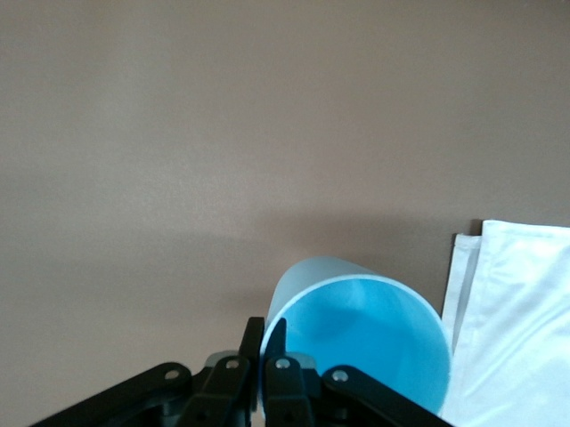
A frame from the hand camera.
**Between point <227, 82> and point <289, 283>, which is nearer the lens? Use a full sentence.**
Checking point <289, 283> against point <227, 82>, the one with less depth is point <289, 283>.

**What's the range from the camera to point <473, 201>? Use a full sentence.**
In this image, the depth of point <473, 201> is roughly 28.4 centimetres.

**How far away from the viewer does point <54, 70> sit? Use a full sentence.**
The range from the camera to point <54, 70> is 28.9 centimetres.

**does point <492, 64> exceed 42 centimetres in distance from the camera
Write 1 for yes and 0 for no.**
0

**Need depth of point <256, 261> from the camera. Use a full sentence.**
Point <256, 261> sits 28.7 centimetres from the camera.

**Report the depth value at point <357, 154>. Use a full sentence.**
Point <357, 154> sits 28.5 centimetres from the camera.

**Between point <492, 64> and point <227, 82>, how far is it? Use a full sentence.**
The distance from point <227, 82> to point <492, 64> is 22.0 centimetres.

